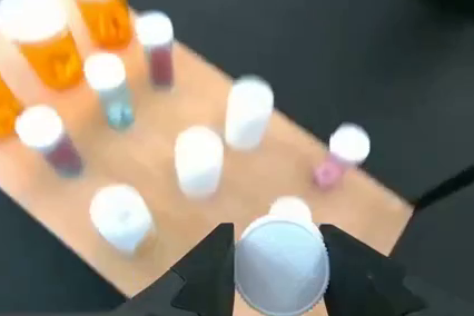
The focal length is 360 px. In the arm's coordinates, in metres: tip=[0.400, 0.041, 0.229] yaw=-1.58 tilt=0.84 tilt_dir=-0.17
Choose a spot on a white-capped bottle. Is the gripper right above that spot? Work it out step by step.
White-capped bottle: at (283, 265)
Going straight down, the gripper lands at: (277, 239)
Error right in the image: about -0.003 m
Error up in the image: about -0.011 m
Image right, in the arm's axes = (cos(yaw), sin(yaw)) = (cos(-1.58), sin(-1.58)) = (-0.009, -1.000)
Image up, in the arm's axes = (-sin(yaw), cos(yaw)) = (1.000, -0.009)
Move = error right * image right + error up * image up = -0.003 * (-0.009, -1.000) + (-0.011) * (1.000, -0.009) = (-0.011, 0.003) m
Target = tip + move = (0.400, 0.041) + (-0.011, 0.003) = (0.389, 0.044) m
Distance to move = sqrt((-0.011)^2 + 0.003^2) = 0.011 m
Lined up (within 0.02 m)? 0.011 < 0.02, so yes
